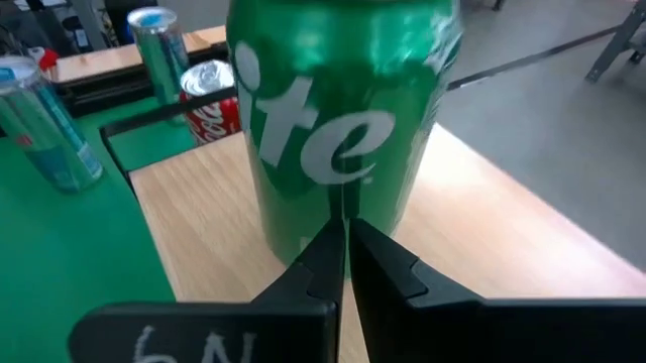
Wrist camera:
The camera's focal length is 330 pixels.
Do you know how far the fingertips are from the green can at (344, 61)?
(1) 57 millimetres
(2) 29 millimetres
(3) 8 millimetres
(4) 15 millimetres
1
Do you know how far the fingertips are from the red can at (214, 120)?
(1) 238 millimetres
(2) 507 millimetres
1
